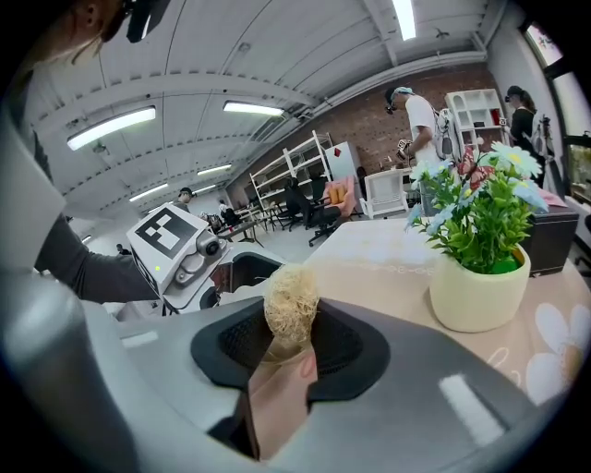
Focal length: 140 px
Please report how much more distance separates the camera from pixel (264, 103) than from pixel (362, 277).
[1] 2.00 meters
[2] 0.97 meters
[1]
Relative to pixel (326, 180), how far back does pixel (281, 228) sit?
[1] 0.70 meters
[2] 1.61 meters
[3] 1.06 meters
[3]
I want to know how far pixel (369, 130) is from the camera.
[1] 2.41 meters
[2] 5.70 meters
[3] 3.70 meters
[1]
Pixel (281, 228) to pixel (326, 180), how far?
[1] 1.15 meters
[2] 1.84 meters
[3] 0.72 meters
[2]
What's the camera's distance to pixel (201, 200)?
[1] 23.27 meters
[2] 10.72 meters
[3] 4.94 meters
[4] 50.50 meters
[3]
what depth is pixel (253, 195) at
[1] 5.14 meters
[2] 3.27 meters
[1]
How distant is pixel (264, 103) from pixel (362, 277)?
[1] 3.45 meters
[2] 7.54 meters
[1]
Pixel (253, 195) is how far from pixel (201, 200)?
[1] 4.21 meters
[2] 8.18 meters
[3] 2.17 meters
[3]
